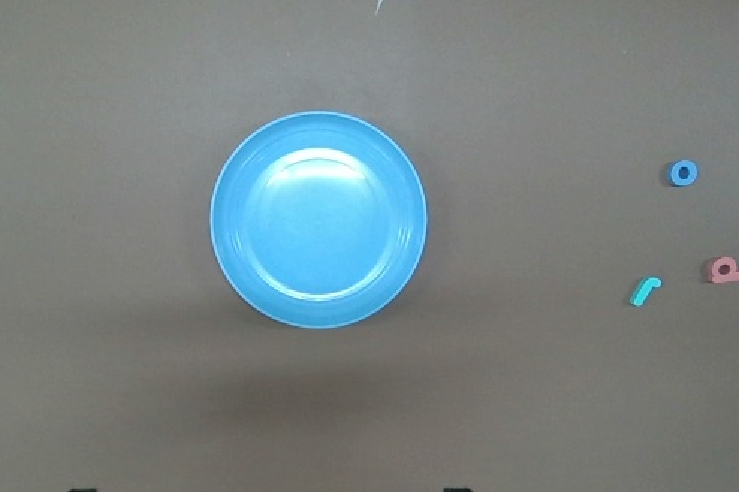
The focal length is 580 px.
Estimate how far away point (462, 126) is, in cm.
54.0
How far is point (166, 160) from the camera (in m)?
0.540
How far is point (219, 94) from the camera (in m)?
0.532
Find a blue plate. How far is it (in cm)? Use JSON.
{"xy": [320, 214], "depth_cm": 54.6}
